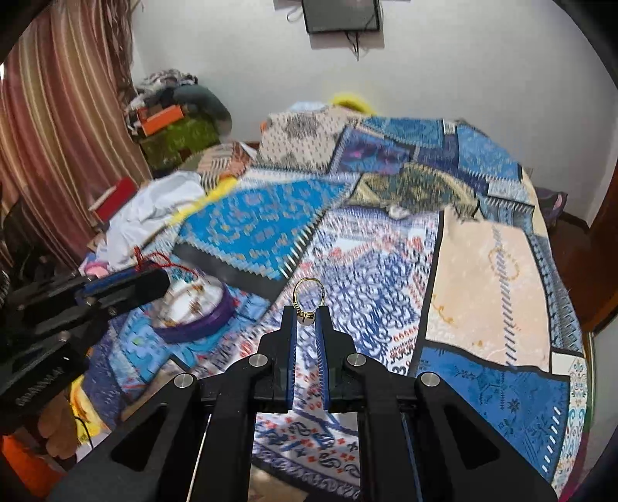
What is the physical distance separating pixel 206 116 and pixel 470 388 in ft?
6.177

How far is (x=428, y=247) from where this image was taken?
229 millimetres

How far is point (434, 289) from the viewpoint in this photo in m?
0.202

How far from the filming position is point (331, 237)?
309 millimetres

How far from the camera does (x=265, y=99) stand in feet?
4.367

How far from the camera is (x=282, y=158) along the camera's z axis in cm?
58.0

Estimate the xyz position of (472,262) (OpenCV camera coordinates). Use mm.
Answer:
(202, 8, 228)

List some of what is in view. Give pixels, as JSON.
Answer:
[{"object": "gold ring", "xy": [306, 295]}, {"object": "striped curtain", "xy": [57, 127]}, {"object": "red cord", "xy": [154, 262]}]

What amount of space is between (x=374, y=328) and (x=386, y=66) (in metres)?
1.386

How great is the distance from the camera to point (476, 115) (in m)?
0.907

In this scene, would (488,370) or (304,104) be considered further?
(304,104)

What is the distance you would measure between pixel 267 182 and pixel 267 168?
52 millimetres

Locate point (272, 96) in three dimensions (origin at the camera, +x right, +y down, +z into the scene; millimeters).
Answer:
(-184, -1036, 1300)

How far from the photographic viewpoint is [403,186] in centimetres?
39.2

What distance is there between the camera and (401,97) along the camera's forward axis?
1.048 meters

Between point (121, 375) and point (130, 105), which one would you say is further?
point (130, 105)

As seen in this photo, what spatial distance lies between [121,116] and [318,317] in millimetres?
2005
